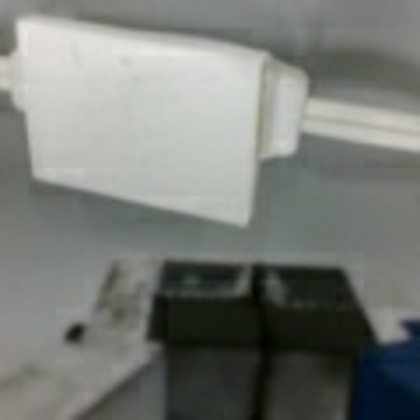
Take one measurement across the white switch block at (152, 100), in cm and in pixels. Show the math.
Physical span ≈ 3.0 cm
Opposite edges: (130, 202), (167, 38)
Apparent span = √((167 - 130)² + (202 - 38)²) = 168 px
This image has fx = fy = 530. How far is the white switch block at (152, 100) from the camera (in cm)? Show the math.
Depth = focal length × physical span / apparent span = 530 × 3.0 / 168 = 9.5 cm
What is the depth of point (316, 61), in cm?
10.9
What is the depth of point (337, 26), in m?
0.11
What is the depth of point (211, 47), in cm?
8.7
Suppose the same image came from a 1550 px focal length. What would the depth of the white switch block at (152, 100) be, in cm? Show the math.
Depth = focal length × physical span / apparent span = 1550 × 3.0 / 168 = 27.7 cm
